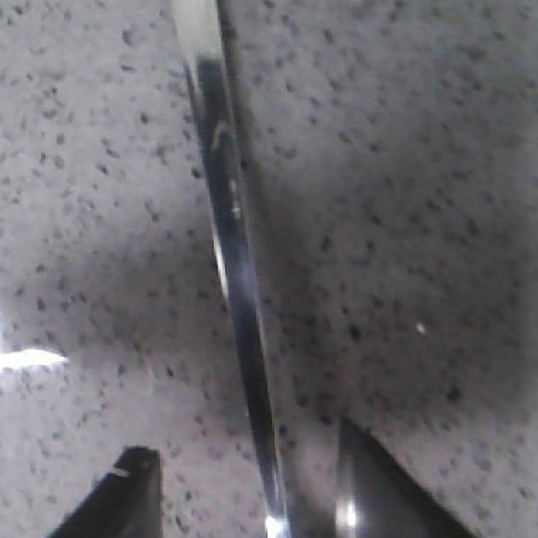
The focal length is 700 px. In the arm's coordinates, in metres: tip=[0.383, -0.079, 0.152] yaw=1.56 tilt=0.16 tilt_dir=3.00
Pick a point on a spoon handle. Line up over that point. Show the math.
Spoon handle: at (196, 10)
Going straight down, the gripper lands at: (252, 413)
Error right in the picture ≈ -0.009 m
Error up in the picture ≈ 0.083 m
Picture right, in the arm's axes = (cos(yaw), sin(yaw)) = (cos(1.56), sin(1.56)) = (0.011, 1.000)
Picture up, in the arm's axes = (-sin(yaw), cos(yaw)) = (-1.000, 0.011)
Move = error right × picture right + error up × picture up = -0.009 × (0.011, 1.000) + 0.083 × (-1.000, 0.011) = (-0.083, -0.008) m
Target = tip + move = (0.383, -0.079) + (-0.083, -0.008) = (0.300, -0.087) m
Distance to move = √((-0.083)² + (-0.008)²) = 0.083 m
Lined up already (within 0.02 m)? 0.083 ≥ 0.02, so no
